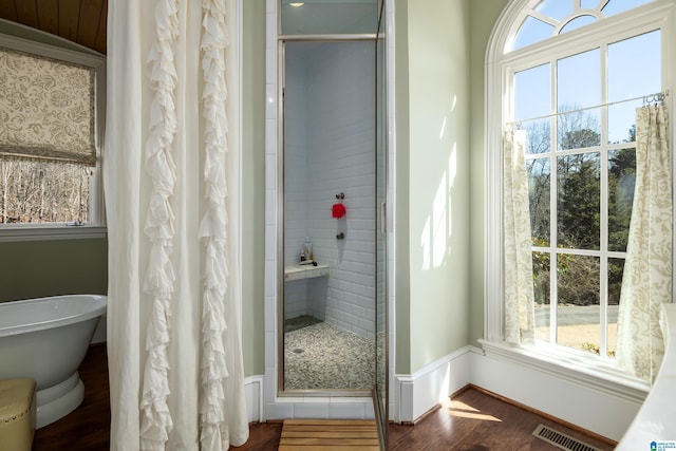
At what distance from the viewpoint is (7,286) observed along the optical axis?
2494mm

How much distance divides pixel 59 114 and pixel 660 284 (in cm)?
419

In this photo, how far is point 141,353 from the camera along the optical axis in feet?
4.53

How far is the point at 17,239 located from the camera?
253 cm

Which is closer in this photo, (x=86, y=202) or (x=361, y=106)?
(x=361, y=106)

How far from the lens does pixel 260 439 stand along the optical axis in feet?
5.63

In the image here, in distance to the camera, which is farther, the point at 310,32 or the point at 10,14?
the point at 10,14

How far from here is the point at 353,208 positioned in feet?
7.66

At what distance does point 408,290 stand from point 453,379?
79 centimetres

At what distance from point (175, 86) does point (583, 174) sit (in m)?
2.23

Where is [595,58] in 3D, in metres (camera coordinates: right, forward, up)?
(1.47, 1.88, 0.96)

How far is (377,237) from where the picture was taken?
6.61 ft

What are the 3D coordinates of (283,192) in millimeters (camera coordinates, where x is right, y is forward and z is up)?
(-323, 1951, 195)

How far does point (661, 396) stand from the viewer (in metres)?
0.67

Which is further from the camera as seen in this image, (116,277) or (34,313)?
(34,313)

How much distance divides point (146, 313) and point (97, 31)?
8.25 feet

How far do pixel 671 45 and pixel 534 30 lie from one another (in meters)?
0.72

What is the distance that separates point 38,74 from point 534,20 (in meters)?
3.68

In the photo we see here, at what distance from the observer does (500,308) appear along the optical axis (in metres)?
2.20

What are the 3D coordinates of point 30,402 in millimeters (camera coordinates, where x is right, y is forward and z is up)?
(-1444, 1539, -832)

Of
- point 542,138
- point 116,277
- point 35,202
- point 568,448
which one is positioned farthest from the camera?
point 35,202

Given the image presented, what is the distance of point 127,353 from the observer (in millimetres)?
1279

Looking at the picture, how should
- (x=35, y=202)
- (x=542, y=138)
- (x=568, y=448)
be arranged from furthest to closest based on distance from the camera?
(x=35, y=202) > (x=542, y=138) > (x=568, y=448)
